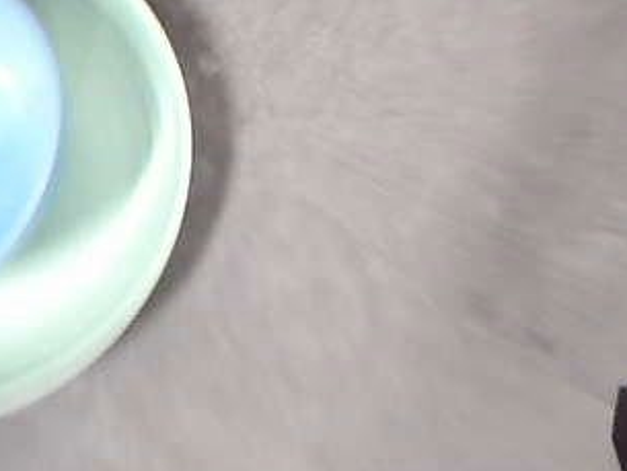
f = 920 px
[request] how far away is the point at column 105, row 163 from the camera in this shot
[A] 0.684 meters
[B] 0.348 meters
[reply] B
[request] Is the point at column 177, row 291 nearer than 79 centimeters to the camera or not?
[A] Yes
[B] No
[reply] A
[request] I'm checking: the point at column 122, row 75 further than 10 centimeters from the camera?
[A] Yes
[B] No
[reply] A
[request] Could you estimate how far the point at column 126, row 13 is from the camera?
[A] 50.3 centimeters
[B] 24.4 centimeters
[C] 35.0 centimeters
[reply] C
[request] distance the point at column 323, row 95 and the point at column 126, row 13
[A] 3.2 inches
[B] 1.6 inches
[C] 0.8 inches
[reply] A
